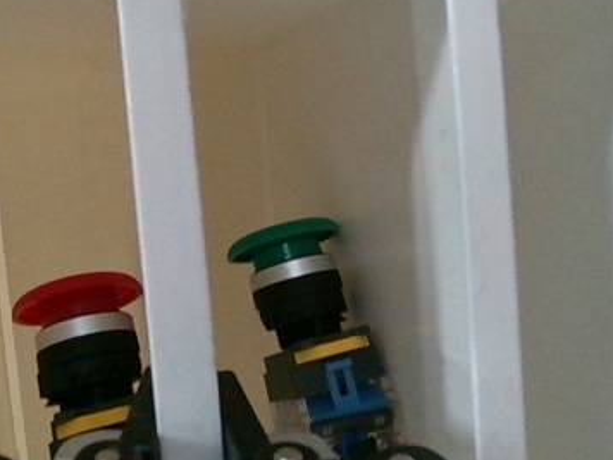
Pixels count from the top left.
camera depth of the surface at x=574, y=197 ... 220 millimetres
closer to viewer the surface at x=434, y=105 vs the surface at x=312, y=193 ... The surface at x=434, y=105
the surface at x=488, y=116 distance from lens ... 147 millimetres
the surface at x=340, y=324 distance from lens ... 238 millimetres
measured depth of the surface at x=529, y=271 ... 245 millimetres
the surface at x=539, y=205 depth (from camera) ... 235 millimetres
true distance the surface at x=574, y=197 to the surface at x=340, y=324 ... 87 millimetres
